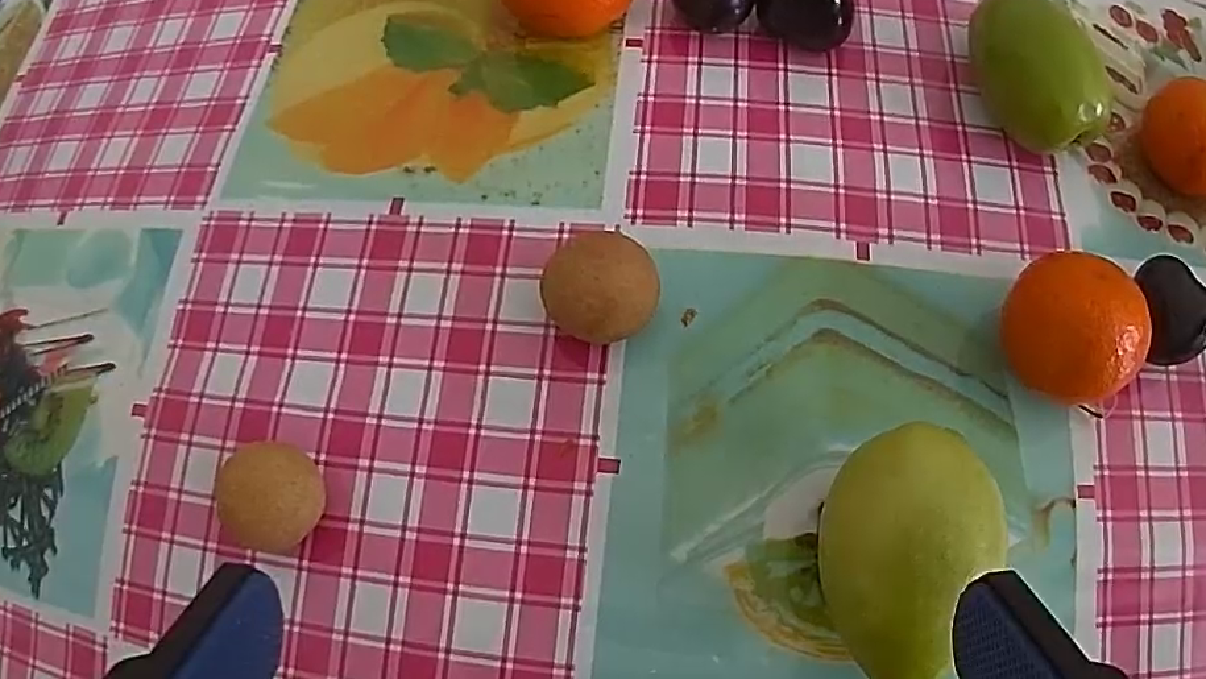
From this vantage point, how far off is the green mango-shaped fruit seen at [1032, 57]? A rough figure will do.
183 mm.
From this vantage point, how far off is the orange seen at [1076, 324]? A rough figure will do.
157 mm.
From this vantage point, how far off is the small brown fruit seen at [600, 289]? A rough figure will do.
178 mm.
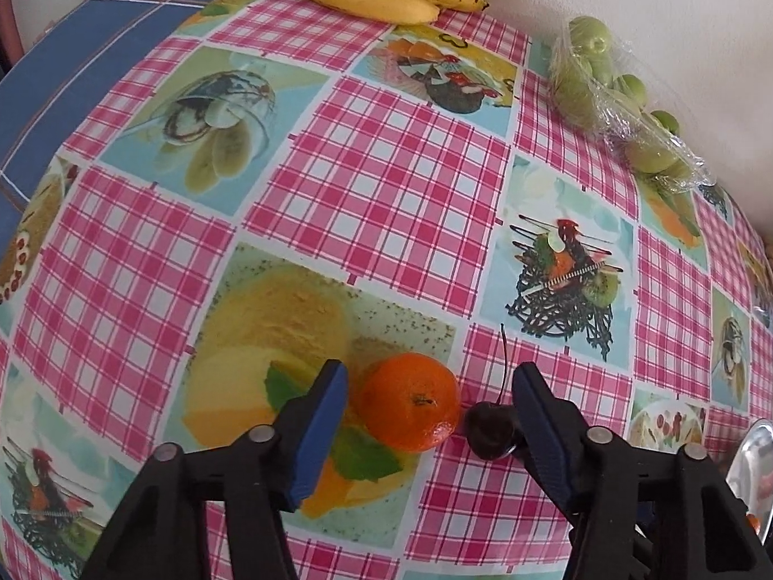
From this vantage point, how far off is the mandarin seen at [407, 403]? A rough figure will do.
116 mm.
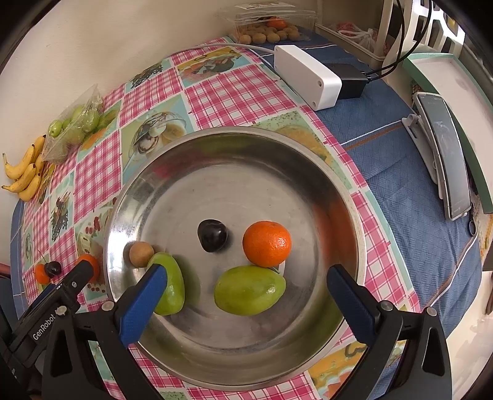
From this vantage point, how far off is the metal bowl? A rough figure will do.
181 mm.
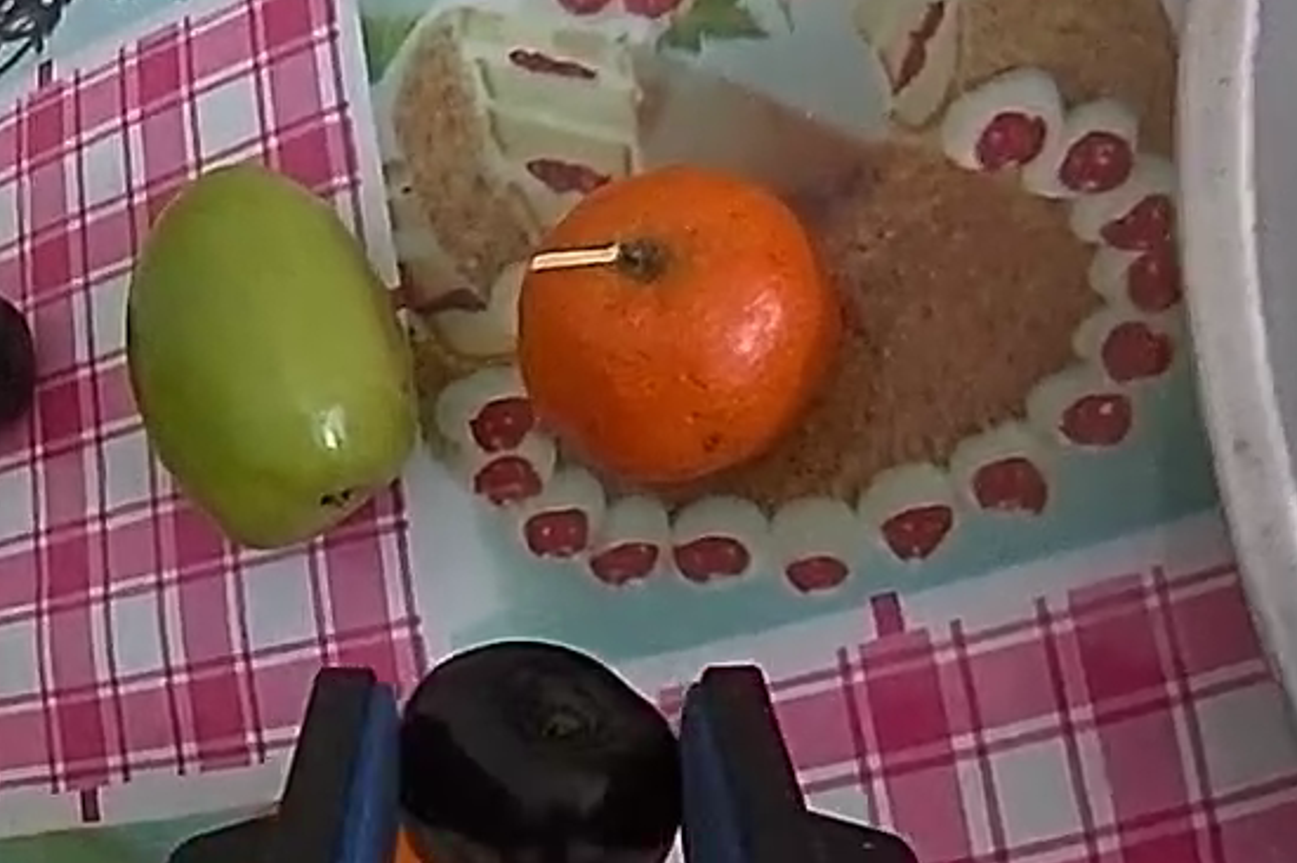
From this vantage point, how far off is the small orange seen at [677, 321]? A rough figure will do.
157 mm.
